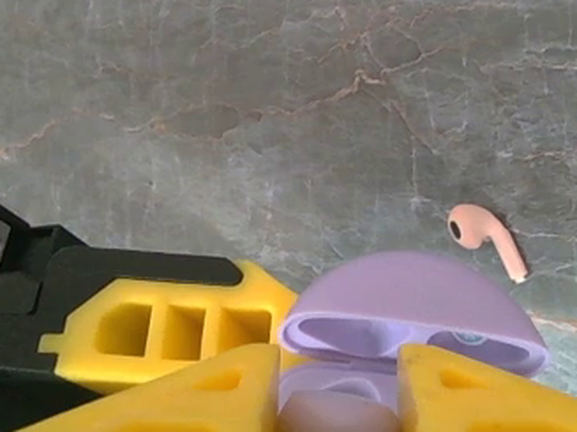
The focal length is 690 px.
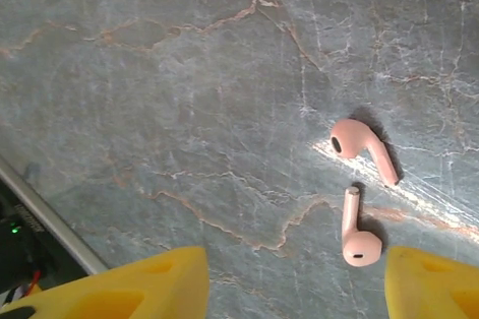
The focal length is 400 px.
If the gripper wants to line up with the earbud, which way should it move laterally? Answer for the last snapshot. Right.
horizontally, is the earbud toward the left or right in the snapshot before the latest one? Right.
